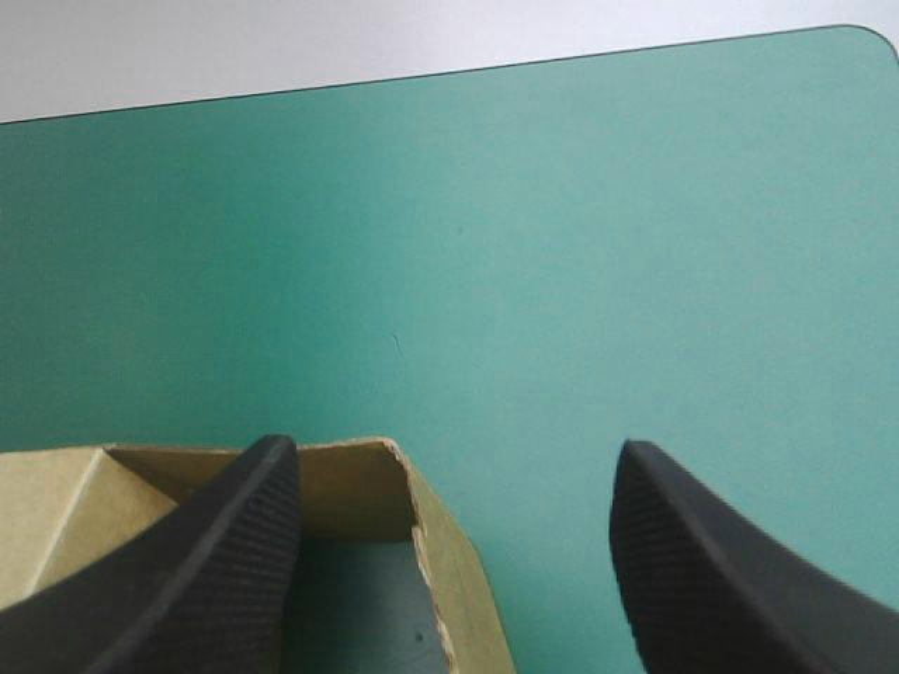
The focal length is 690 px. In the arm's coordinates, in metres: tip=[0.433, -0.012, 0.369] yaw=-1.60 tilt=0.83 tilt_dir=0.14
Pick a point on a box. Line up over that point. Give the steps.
Box: pixel (391, 596)
Where the gripper would land: (538, 597)
Error right in the picture ≈ -0.080 m
Error up in the picture ≈ 0.000 m
Picture right, in the arm's axes = (cos(yaw), sin(yaw)) = (cos(-1.60), sin(-1.60)) = (-0.029, -1.000)
Picture up, in the arm's axes = (-sin(yaw), cos(yaw)) = (1.000, -0.029)
Move = error right · picture right + error up · picture up = -0.080 · (-0.029, -1.000) + 0.000 · (1.000, -0.029) = (0.002, 0.080) m
Target = tip + move = (0.433, -0.012) + (0.002, 0.080) = (0.435, 0.068) m
Distance to move = √(0.002² + 0.080²) = 0.080 m
Already lined up (within 0.02 m)? 0.080 ≥ 0.02, so no
